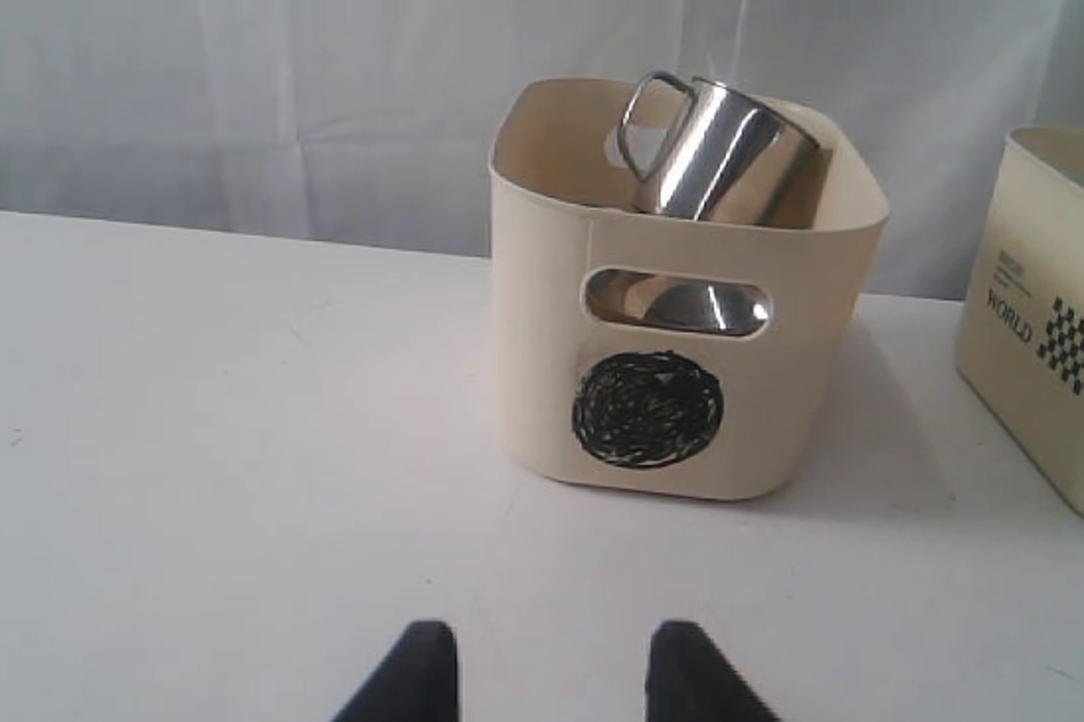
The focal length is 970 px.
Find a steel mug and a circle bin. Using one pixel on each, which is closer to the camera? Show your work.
Steel mug: pixel (726, 163), depth ≈ 52.9 cm
Circle bin: pixel (616, 404), depth ≈ 43.7 cm
Comparison: 43.7 < 52.9
Closer: circle bin
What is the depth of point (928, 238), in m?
0.741
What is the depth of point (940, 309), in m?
0.730
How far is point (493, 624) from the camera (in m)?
0.386
